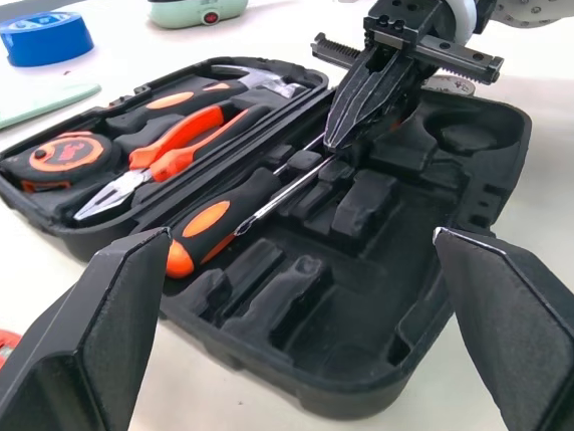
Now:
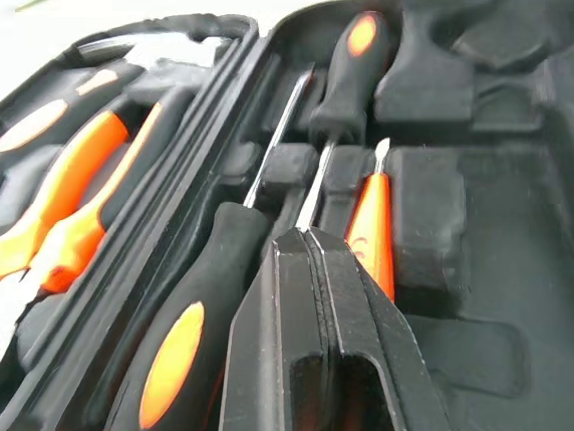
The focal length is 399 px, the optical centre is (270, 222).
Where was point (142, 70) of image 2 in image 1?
[246, 89]
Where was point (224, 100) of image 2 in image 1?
[285, 119]
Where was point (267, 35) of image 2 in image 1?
[329, 90]
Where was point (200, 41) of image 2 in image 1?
[287, 83]
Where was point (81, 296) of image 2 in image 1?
[172, 184]
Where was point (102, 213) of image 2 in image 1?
[195, 153]
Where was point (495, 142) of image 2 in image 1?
[430, 187]
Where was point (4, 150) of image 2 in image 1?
[150, 108]
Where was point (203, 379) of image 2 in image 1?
[217, 232]
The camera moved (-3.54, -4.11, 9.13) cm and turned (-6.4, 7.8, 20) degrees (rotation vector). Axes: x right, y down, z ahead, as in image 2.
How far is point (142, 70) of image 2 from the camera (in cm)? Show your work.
Match in image 1: (246, 89)
Lens distortion: small
Without the rotation = (246, 89) rotated by (6.4, -7.8, -20) degrees = (134, 61)
Shift in y = 61 - 70 = -9 px, too small to triangulate
Depth by eye: about 21.6 cm
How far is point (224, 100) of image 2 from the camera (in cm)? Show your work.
Match in image 1: (285, 119)
Lens distortion: small
Without the rotation = (285, 119) rotated by (6.4, -7.8, -20) degrees = (185, 80)
Shift in x = 185 - 224 = -39 px
Pixels from centre = 185 - 270 = -85 px
Depth = (focal length * move right - pixels from centre * move ahead) / shift = (399 * (-3.54) - (-85) * 9.13) / (-39) = (-1412.46 - (-776.05)) / (-39) = -636.41 / (-39) = 16.3 cm
